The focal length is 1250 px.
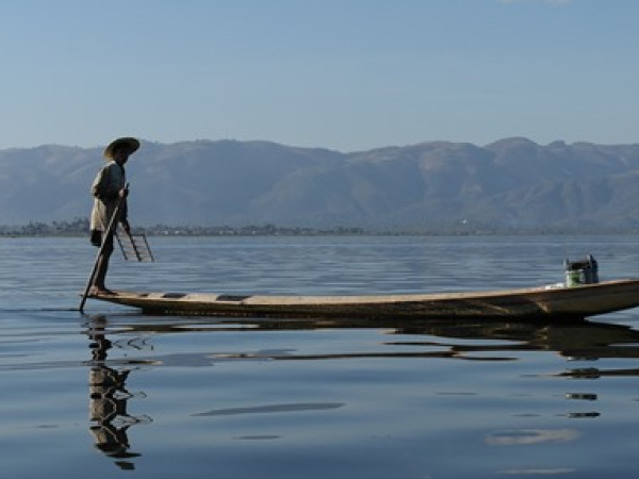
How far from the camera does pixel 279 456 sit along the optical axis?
9.19 m

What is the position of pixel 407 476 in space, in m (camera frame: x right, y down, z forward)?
(0.59, 1.59, 8.34)

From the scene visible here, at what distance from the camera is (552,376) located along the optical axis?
46.1 feet

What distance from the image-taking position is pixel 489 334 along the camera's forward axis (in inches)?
767

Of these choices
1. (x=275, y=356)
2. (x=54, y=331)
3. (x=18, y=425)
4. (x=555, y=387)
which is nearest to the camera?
(x=18, y=425)

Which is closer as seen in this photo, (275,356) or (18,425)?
(18,425)

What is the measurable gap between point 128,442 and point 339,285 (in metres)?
28.2

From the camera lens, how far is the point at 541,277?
43471mm

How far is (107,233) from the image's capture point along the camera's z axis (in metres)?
24.9

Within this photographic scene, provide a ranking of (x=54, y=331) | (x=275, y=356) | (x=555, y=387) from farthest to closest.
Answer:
1. (x=54, y=331)
2. (x=275, y=356)
3. (x=555, y=387)

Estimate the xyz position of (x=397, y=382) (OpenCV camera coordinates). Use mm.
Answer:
(858, 1570, 13623)

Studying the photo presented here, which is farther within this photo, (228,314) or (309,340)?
(228,314)

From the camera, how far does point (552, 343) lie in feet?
59.3

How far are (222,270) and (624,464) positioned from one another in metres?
46.5

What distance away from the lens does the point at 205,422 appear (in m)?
10.9

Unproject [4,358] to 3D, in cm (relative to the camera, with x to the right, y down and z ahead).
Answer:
(-424, 160, 1676)

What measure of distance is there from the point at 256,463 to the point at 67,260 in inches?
2730

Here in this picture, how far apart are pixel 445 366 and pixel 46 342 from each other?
6.99 meters

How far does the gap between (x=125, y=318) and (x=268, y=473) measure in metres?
16.4

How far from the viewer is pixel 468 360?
15.9 metres

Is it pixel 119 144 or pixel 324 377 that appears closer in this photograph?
pixel 324 377

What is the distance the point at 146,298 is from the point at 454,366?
11.2 m

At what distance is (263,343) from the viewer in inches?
736
